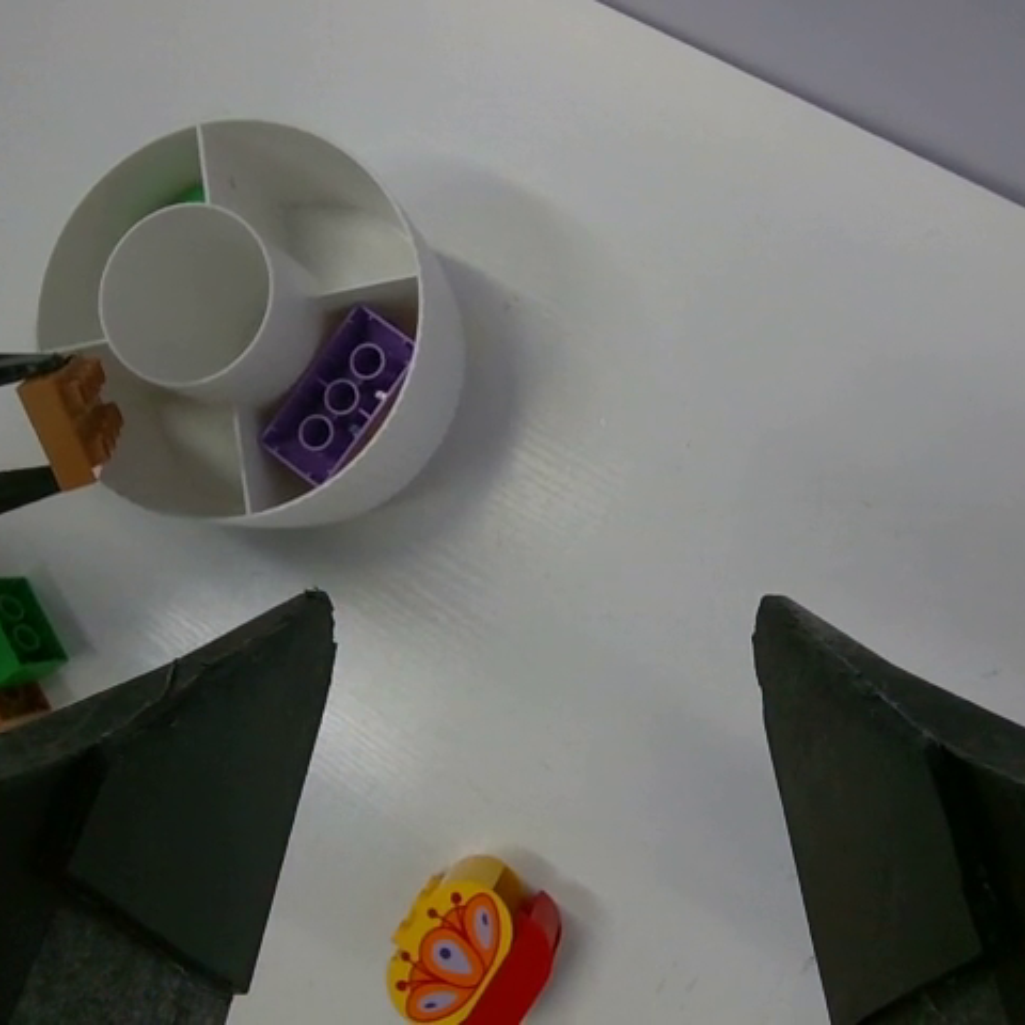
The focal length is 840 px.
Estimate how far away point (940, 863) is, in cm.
7.4
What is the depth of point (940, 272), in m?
0.367
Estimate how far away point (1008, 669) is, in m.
0.352
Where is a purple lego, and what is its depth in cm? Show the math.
Pixel: (340, 391)
Edges: (289, 468), (395, 326)
Size in the image = sqrt((395 - 289)**2 + (468 - 326)**2) = 177 px
True size ~ 6.5 cm
Distance from the camera = focal length * true size / size in the image = 840 * 6.5 / 177 = 30.8 cm
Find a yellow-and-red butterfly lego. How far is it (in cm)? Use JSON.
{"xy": [477, 942], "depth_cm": 33.7}
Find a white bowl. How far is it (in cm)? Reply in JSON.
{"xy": [383, 475], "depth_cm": 32.1}
